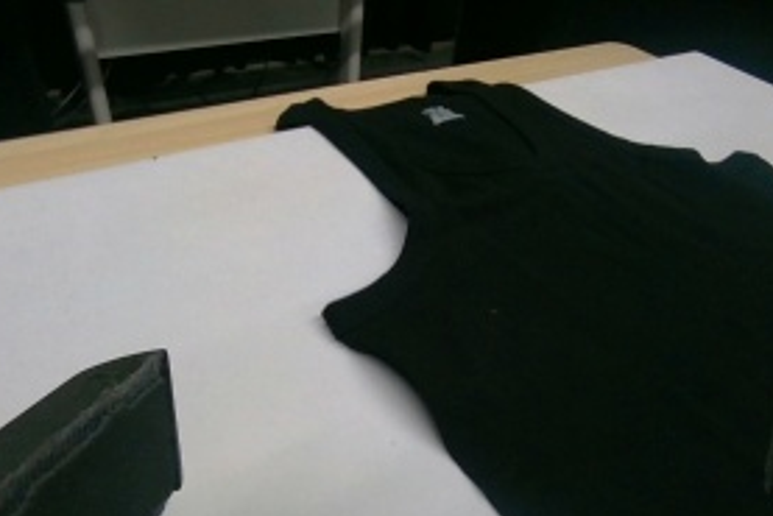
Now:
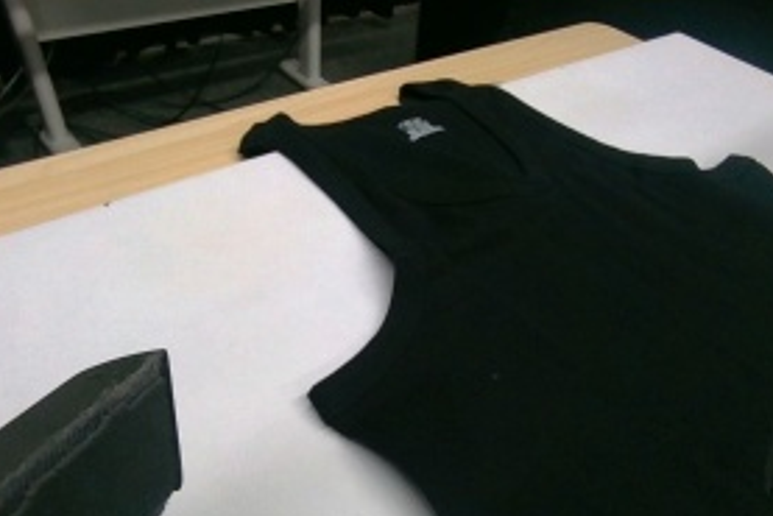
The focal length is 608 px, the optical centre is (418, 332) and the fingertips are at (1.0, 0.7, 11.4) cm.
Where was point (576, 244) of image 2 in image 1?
[579, 214]
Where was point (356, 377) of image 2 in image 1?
[366, 303]
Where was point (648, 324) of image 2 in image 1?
[644, 283]
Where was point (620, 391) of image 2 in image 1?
[613, 334]
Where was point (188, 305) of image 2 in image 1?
[222, 239]
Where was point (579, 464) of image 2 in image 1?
[568, 387]
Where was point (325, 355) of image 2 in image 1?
[339, 284]
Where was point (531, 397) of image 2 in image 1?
[527, 331]
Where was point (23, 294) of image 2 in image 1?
[77, 222]
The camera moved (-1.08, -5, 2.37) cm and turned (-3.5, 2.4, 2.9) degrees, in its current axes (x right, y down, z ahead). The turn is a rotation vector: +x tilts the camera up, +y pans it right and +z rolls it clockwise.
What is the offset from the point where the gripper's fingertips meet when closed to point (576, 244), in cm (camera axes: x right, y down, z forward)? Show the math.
Same point in image 1: (579, 214)
Lens distortion: small
Corrected for the turn = (579, 214) rotated by (3.5, -2.4, -2.9) degrees = (547, 169)
Parallax in y = 169 - 244 = -75 px
Pixels from centre = 169 - 332 = -163 px
Depth = (focal length * move down - pixels from centre * move ahead) / parallax = (608 * (-5) - (-163) * 2.37) / (-75) = (-3040 - (-386.31)) / (-75) = -2653.69 / (-75) = 35.4 cm
Right of the camera = (x - centre x) * depth / focal length = (576 - 418) * 35.4 / 608 = 9.2 cm
Down from the camera = (y - centre y) * depth / focal length = (244 - 332) * 35.4 / 608 = -5.1 cm
Offset = (right, down, depth) - fingertips = (9.2, -5.1, 35.4) - (1.0, 0.7, 11.4) = (8.2, -5.8, 24.0) cm
Between the fingers? no
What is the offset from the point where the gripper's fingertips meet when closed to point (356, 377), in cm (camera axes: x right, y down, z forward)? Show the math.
Same point in image 1: (366, 303)
Lens distortion: small
Corrected for the turn = (366, 303) rotated by (3.5, -2.4, -2.9) degrees = (338, 269)
Parallax in y = 269 - 377 = -108 px
Pixels from centre = 269 - 332 = -63 px
Depth = (focal length * move down - pixels from centre * move ahead) / parallax = (608 * (-5) - (-63) * 2.37) / (-108) = (-3040 - (-149.31)) / (-108) = -2890.69 / (-108) = 26.8 cm
Right of the camera = (x - centre x) * depth / focal length = (356 - 418) * 26.8 / 608 = -2.7 cm
Down from the camera = (y - centre y) * depth / focal length = (377 - 332) * 26.8 / 608 = 2.0 cm
Offset = (right, down, depth) - fingertips = (-2.7, 2.0, 26.8) - (1.0, 0.7, 11.4) = (-3.7, 1.3, 15.4) cm
Between the fingers? no
